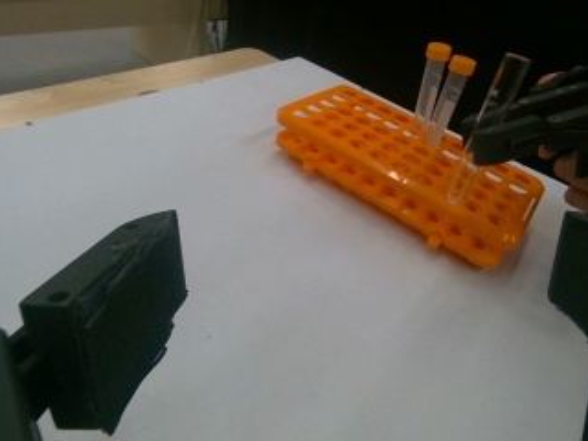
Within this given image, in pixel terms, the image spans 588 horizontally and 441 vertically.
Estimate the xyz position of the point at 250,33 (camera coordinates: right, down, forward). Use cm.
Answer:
(-14.9, -65.3, 140.8)

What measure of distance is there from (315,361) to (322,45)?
1.270 m

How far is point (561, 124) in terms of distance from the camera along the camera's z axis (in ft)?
0.719

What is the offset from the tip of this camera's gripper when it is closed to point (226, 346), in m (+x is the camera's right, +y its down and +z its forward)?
(-0.059, 0.069, 0.134)

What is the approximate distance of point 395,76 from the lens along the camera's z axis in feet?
3.766

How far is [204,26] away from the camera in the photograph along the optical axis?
1710mm

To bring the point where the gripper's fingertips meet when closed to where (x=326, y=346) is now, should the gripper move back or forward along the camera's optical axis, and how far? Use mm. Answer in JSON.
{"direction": "forward", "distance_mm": 144}

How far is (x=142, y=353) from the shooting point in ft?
0.256

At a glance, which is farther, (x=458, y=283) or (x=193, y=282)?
(x=458, y=283)

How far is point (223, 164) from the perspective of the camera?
0.388m

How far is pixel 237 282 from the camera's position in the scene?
0.285 meters

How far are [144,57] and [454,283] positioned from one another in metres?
2.083

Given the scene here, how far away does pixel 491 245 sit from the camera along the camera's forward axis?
11.91 inches

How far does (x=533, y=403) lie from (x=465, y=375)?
0.150 ft

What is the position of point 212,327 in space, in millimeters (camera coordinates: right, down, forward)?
(-51, 68, 255)

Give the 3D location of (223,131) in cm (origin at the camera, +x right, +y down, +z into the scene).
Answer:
(-7.4, -9.5, 43.3)

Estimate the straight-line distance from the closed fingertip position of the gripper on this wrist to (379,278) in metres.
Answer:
0.203

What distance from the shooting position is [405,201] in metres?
0.346

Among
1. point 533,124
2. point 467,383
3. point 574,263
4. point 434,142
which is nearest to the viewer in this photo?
point 574,263

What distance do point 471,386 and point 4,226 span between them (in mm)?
334

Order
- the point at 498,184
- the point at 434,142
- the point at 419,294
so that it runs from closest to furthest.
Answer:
the point at 419,294 → the point at 498,184 → the point at 434,142

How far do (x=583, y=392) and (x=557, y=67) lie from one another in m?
0.820

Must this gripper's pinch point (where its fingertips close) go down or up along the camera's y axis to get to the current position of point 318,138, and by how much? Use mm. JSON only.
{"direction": "up", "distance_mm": 82}

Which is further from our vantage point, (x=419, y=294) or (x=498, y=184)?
(x=498, y=184)

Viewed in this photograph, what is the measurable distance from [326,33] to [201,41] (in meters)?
0.689

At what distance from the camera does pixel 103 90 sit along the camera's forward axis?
49.5 centimetres
